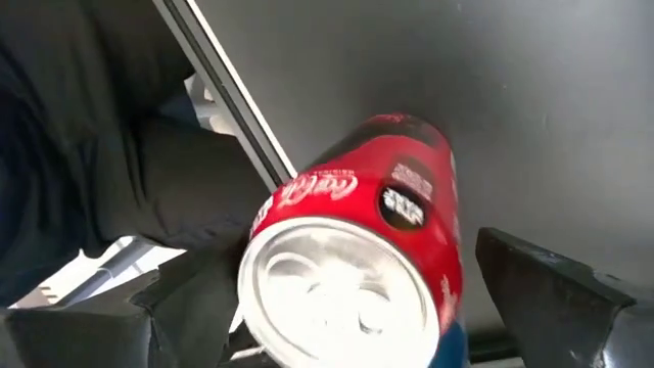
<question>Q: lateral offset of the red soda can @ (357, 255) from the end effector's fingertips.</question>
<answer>left 4 mm</answer>
